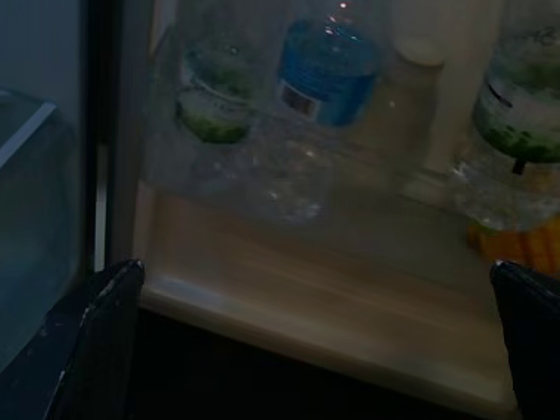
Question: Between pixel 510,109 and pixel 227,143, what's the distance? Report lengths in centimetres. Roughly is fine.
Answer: roughly 17 cm

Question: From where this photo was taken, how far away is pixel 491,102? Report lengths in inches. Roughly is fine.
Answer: roughly 13 in

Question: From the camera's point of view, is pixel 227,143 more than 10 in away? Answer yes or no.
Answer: yes

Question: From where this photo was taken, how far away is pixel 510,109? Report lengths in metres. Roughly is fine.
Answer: roughly 0.32 m

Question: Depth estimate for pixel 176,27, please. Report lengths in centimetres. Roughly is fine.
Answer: roughly 39 cm

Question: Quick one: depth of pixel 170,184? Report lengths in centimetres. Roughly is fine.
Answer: roughly 42 cm

